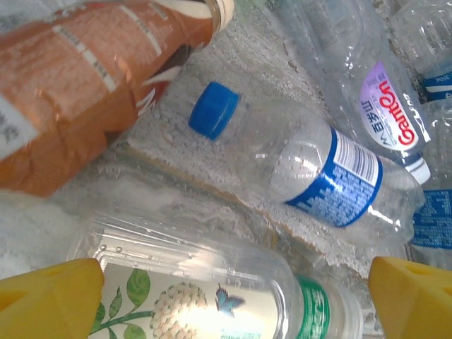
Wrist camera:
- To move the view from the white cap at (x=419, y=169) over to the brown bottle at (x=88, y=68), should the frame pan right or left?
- left
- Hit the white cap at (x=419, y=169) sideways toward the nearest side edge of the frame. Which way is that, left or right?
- right
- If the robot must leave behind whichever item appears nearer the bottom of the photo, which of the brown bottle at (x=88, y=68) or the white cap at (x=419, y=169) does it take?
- the brown bottle
